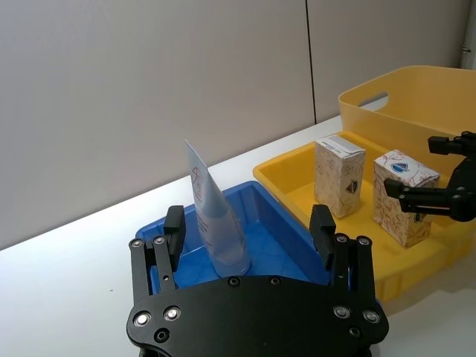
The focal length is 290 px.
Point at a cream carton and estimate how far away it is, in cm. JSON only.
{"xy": [339, 159], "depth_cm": 36.2}
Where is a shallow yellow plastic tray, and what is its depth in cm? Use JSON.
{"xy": [286, 175], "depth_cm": 45.6}
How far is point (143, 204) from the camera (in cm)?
52.4
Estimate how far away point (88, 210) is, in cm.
51.4
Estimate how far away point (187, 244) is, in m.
0.402
